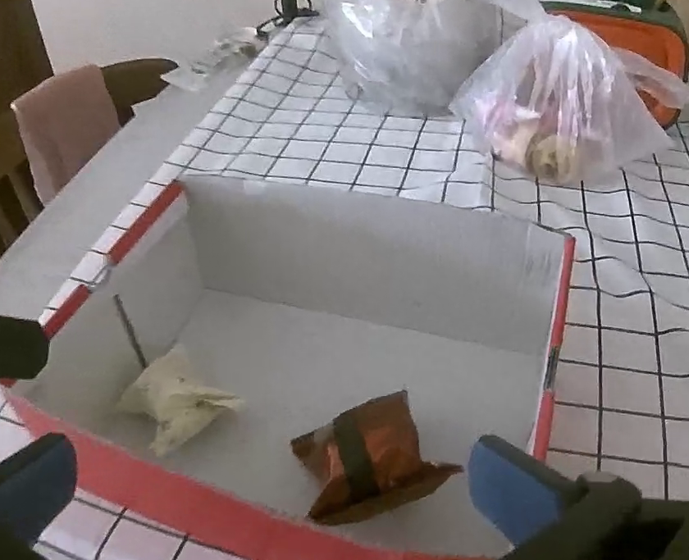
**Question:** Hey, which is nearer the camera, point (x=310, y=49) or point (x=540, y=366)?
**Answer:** point (x=540, y=366)

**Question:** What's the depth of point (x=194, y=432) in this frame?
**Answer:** 36.4cm

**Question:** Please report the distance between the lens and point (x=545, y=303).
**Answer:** 38.2cm

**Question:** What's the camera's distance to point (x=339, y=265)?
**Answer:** 42.3cm

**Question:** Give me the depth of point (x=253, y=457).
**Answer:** 36.5cm

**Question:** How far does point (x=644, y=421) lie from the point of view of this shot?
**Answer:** 36.3cm

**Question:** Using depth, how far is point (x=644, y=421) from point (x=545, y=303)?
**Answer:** 10.4cm

